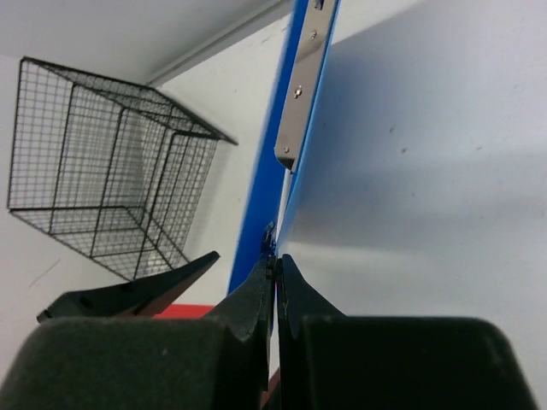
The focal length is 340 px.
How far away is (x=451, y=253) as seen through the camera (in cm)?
32.0

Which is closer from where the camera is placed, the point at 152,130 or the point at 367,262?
the point at 367,262

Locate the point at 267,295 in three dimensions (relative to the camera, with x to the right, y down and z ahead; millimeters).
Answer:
(-3, 25, 97)

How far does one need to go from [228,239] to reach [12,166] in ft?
1.514

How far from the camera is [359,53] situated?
1.243 feet

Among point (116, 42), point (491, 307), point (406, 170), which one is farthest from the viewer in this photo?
point (116, 42)

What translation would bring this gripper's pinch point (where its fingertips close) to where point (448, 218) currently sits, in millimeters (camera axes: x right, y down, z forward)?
(166, -13, 173)

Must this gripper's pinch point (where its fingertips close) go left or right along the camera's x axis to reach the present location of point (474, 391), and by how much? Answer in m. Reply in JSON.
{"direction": "right", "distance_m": 0.020}

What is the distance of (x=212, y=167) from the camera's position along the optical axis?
56.2cm

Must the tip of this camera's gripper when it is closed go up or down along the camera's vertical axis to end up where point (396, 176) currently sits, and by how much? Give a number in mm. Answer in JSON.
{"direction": "up", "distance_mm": 56}

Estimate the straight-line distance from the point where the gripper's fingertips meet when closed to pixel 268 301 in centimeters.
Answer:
5.4

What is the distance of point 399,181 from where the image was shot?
35.2 cm

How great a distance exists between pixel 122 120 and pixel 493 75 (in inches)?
28.39

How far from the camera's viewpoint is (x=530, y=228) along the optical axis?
10.98 inches

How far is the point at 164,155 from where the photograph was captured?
2.144 feet

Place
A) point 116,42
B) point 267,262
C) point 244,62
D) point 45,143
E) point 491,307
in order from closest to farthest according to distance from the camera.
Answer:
point 267,262
point 491,307
point 244,62
point 116,42
point 45,143

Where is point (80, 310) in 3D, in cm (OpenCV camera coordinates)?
(-9.8, 5.1, 16.5)

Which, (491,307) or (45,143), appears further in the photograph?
(45,143)

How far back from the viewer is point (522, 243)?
28.3cm

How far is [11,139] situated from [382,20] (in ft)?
2.299

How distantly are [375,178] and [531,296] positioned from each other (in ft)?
0.575

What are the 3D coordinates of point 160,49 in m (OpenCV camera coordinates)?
(-0.226, -0.305, 0.642)

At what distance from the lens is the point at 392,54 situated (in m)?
0.354

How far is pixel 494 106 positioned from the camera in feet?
0.965

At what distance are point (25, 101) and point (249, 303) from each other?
2.599 feet

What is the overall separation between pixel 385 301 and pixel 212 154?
13.96 inches
